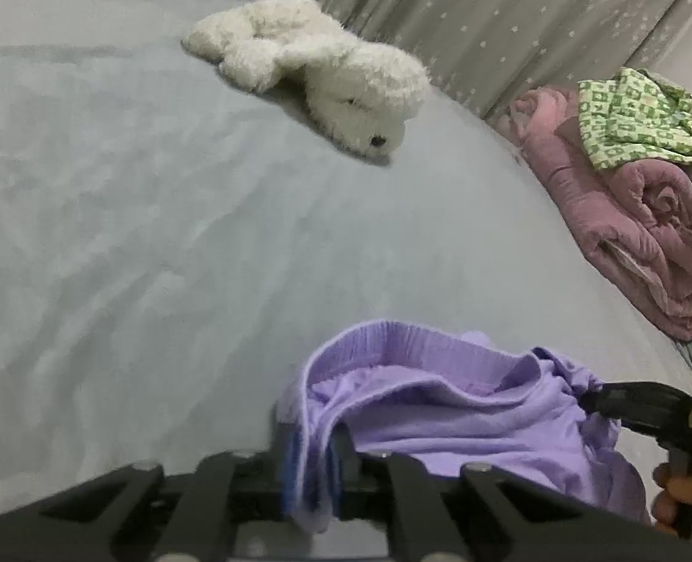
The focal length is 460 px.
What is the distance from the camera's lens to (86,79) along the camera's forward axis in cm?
28.2

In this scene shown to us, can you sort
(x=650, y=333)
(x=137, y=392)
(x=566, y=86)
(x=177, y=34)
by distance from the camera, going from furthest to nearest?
(x=566, y=86), (x=650, y=333), (x=177, y=34), (x=137, y=392)

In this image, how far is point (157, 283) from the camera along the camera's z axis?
0.194 meters

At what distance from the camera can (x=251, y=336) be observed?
205mm

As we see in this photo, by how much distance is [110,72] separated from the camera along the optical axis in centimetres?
30.8

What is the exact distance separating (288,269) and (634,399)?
23.4 cm

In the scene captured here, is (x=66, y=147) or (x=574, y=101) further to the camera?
(x=574, y=101)

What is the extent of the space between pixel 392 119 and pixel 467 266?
6.71 inches

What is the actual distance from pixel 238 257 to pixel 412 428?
12.7 cm

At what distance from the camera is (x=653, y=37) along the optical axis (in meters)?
1.776

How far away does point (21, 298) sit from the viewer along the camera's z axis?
0.476ft

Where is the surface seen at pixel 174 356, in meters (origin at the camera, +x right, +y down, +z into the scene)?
(-0.068, 0.030, 0.172)

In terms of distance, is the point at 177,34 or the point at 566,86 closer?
the point at 177,34

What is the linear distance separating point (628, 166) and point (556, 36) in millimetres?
1581

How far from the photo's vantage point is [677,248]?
32.37 inches

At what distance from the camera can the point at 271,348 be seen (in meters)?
0.207

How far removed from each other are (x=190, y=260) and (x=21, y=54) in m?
0.251

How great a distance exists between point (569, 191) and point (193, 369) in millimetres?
1020

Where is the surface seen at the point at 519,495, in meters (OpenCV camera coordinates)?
(0.036, 0.042, 0.080)

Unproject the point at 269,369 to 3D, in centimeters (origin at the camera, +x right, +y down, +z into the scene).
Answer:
(-3.4, 3.9, 19.8)

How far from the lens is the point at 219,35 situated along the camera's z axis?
43.3 centimetres

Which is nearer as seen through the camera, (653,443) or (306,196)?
(306,196)

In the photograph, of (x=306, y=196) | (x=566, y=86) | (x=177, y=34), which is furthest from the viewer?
(x=566, y=86)
